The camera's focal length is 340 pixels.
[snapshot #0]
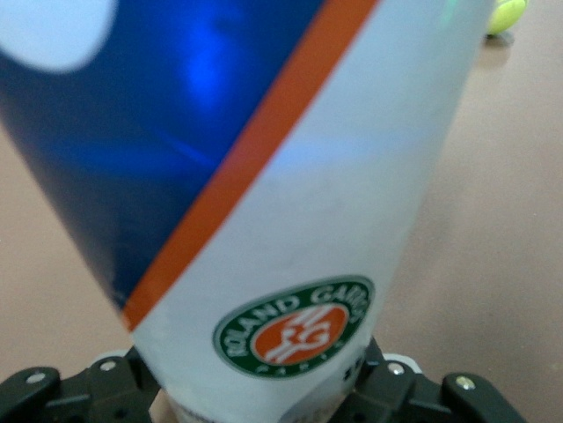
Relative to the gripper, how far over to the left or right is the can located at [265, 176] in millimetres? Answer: 8 mm right or so.
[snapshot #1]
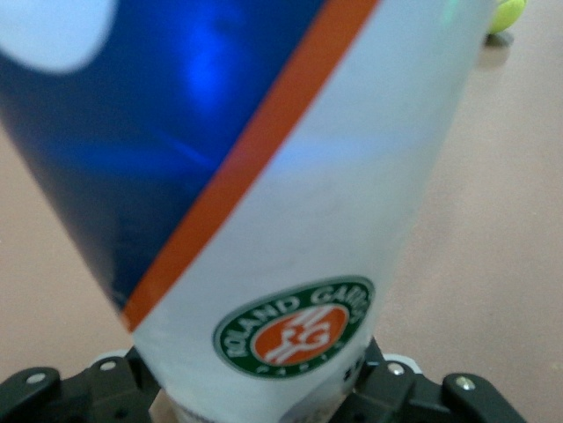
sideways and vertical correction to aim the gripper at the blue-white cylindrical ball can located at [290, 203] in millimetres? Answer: It needs 12 mm right and 74 mm up.
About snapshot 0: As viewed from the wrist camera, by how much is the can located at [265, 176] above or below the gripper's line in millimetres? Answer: It's 78 mm up.
